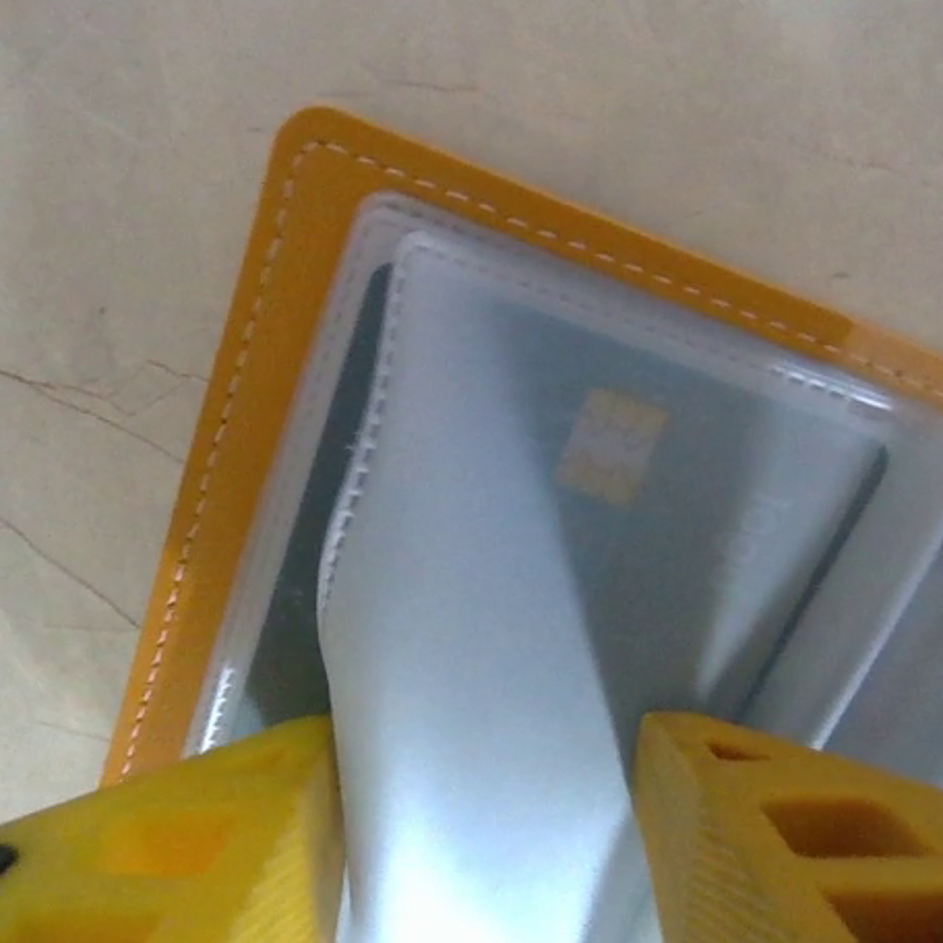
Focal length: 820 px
Is the gold chip near (615, 445) on the left or right of the gripper as seen in the photo?
Answer:
Right
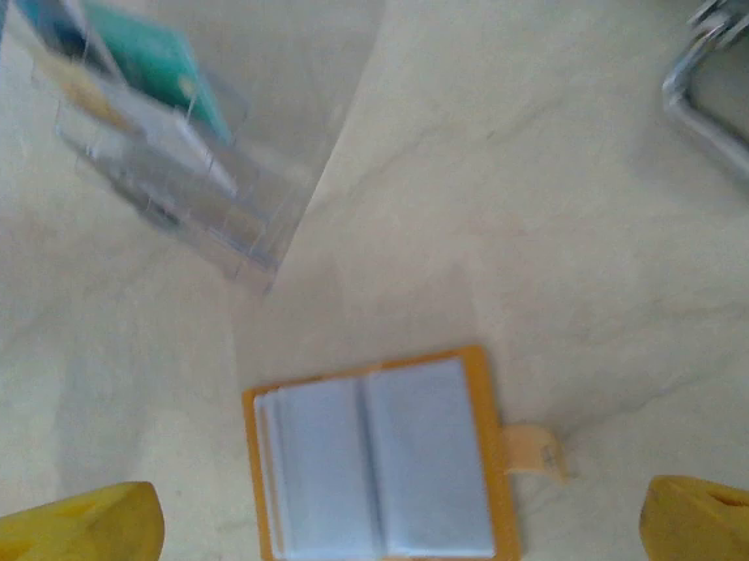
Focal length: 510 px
Is the metal handle near (730, 146) on the left or right of the gripper as seen in the photo?
Answer:
Right
